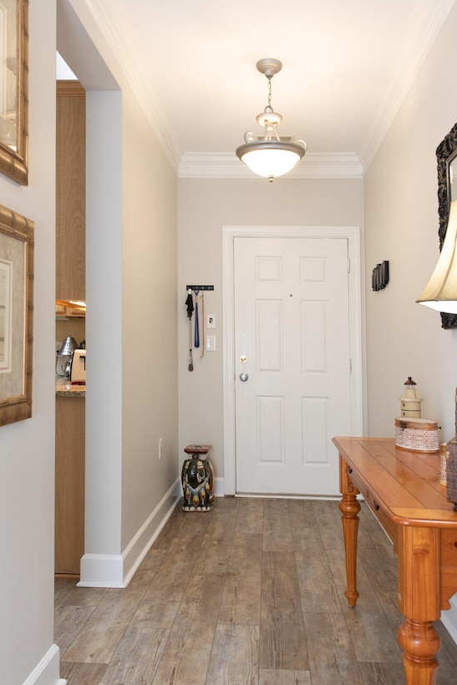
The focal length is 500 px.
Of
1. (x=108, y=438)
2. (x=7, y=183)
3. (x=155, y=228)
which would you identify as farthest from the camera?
(x=155, y=228)

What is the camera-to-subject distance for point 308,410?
3839mm

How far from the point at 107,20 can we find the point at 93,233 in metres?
0.91

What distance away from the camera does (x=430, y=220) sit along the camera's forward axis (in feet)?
7.49

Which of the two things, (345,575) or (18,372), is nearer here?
(18,372)

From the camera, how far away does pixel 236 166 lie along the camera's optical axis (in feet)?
12.8

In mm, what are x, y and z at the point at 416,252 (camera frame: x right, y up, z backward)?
(947, 451, -2501)

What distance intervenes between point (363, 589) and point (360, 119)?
2795mm

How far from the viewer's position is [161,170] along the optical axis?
3412 mm

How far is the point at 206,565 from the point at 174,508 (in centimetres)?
99

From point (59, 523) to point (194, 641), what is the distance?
0.97 m

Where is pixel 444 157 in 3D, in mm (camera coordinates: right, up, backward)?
(882, 755, -2041)

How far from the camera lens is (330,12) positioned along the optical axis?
2266mm

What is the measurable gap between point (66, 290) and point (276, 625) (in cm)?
182

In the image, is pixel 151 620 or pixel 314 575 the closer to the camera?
pixel 151 620

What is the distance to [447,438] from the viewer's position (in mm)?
2061

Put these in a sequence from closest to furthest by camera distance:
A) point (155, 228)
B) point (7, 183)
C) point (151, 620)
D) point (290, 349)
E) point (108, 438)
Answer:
point (7, 183), point (151, 620), point (108, 438), point (155, 228), point (290, 349)

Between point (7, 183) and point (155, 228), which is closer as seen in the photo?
point (7, 183)

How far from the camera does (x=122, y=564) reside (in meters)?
2.36

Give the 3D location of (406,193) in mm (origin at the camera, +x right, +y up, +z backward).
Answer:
(962, 804, -2696)

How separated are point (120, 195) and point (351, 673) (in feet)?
7.27

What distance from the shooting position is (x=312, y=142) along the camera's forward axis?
365 cm

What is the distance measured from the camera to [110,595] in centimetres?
226
